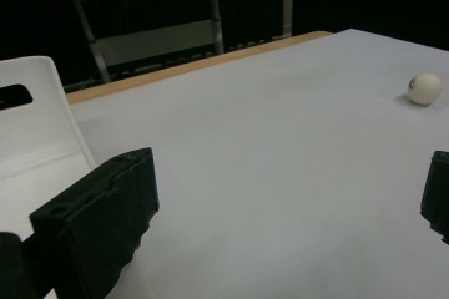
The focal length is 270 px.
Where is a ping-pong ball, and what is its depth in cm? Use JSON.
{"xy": [424, 87], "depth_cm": 33.8}
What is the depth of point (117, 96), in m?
0.39
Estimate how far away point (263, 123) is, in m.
0.33
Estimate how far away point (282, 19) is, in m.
2.67
